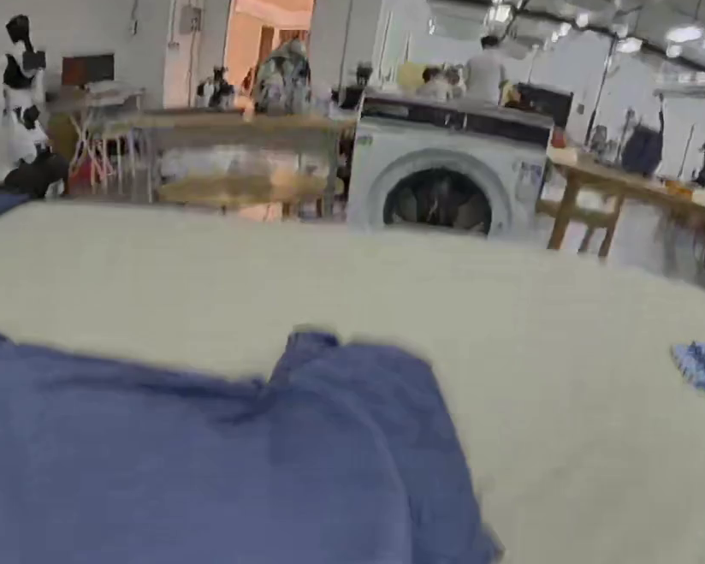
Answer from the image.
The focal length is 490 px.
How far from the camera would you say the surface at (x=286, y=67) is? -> 68.6 inches
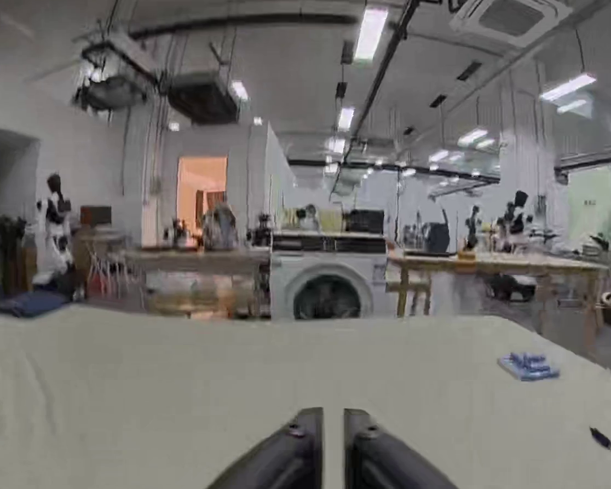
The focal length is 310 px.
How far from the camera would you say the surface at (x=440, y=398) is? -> 20.2 inches
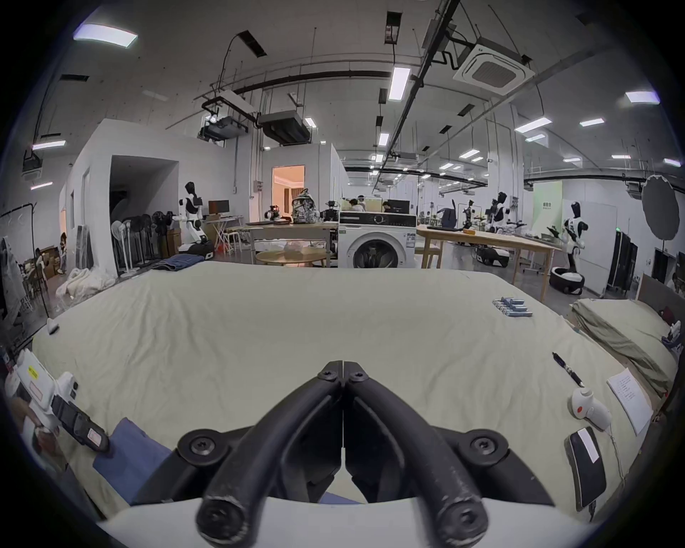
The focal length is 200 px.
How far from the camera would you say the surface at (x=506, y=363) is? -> 12.8 inches
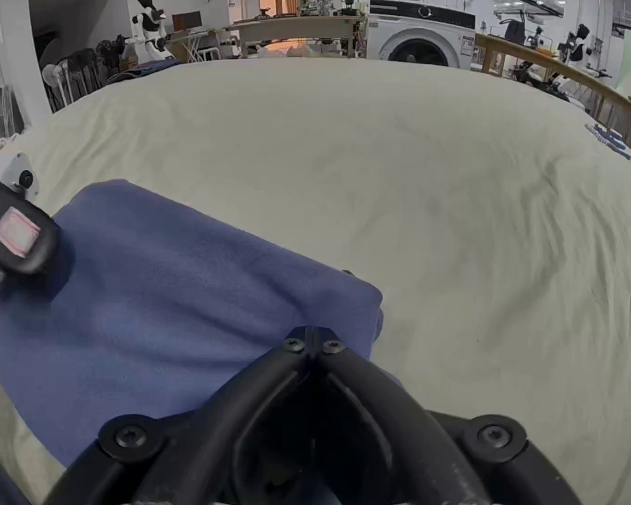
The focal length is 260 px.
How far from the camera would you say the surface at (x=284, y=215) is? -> 7.7 inches
